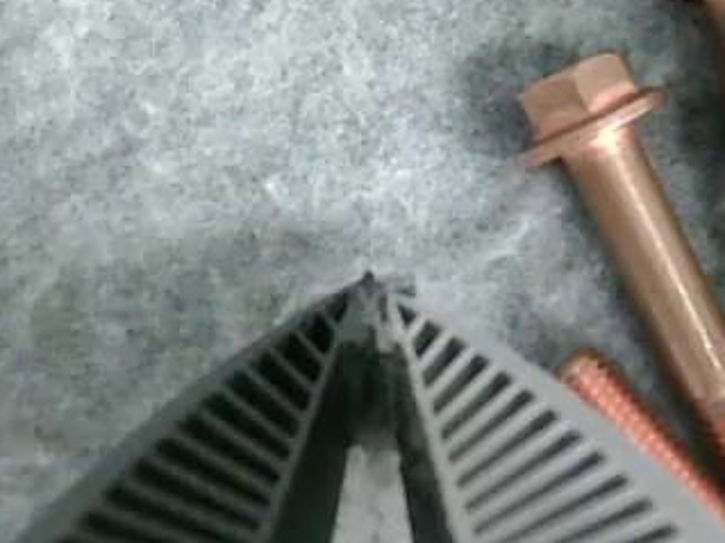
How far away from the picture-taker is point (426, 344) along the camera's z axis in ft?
0.390

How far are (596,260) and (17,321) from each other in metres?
0.080

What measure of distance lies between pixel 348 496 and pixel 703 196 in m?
0.062

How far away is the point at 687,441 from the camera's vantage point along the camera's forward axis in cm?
13.5

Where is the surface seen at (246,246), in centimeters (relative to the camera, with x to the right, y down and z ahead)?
(-1.6, -0.3, 14.2)

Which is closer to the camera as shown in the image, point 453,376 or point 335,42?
point 453,376

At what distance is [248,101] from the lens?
0.141 metres

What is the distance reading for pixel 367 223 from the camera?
140 millimetres

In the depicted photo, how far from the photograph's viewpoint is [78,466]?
147mm

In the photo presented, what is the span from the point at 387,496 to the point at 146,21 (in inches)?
2.88

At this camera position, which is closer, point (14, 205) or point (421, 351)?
point (421, 351)

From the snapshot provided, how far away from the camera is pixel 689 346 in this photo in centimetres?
12.7

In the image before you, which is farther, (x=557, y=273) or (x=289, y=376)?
(x=557, y=273)

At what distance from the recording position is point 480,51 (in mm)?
136

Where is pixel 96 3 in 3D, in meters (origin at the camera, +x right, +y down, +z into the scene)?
(-0.038, -0.038, 0.144)

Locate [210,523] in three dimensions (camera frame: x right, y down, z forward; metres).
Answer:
(-0.013, 0.022, 0.094)

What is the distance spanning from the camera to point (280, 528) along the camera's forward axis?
0.094m

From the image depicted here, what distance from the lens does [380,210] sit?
139 mm

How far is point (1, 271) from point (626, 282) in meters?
0.086

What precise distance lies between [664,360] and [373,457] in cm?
4.1

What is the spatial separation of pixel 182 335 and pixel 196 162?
0.94 inches
